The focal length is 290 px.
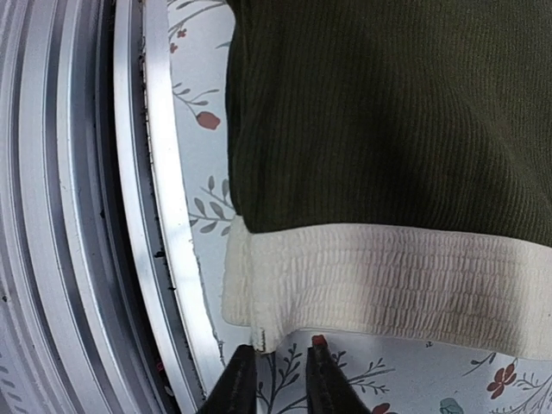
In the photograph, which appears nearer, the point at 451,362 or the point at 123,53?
the point at 451,362

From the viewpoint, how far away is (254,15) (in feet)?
0.270

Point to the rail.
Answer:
(163, 216)

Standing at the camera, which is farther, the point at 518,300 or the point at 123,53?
the point at 123,53

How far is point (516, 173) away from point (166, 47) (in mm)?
130

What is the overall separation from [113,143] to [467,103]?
14.2cm

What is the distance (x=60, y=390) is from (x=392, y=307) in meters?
0.166

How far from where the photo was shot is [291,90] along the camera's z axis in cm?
8.3

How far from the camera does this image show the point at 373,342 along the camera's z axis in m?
0.095

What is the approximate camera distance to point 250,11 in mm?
84

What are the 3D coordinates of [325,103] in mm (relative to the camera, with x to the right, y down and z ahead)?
(14, -30, 82)

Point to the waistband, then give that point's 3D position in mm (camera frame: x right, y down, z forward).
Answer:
[388,285], at (33, 24, 81)

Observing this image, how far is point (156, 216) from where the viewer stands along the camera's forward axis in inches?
4.94

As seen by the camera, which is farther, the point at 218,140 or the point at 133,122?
the point at 133,122

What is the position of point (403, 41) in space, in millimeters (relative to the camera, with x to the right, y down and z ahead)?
(40, -52, 77)

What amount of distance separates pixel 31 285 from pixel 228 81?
13.1 centimetres

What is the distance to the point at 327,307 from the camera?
0.278ft

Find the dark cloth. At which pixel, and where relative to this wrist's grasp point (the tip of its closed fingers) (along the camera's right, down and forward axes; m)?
(388, 112), offset (0.031, -0.079, -0.014)

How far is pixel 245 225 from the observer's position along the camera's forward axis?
8.5cm

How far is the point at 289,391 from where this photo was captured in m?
0.097
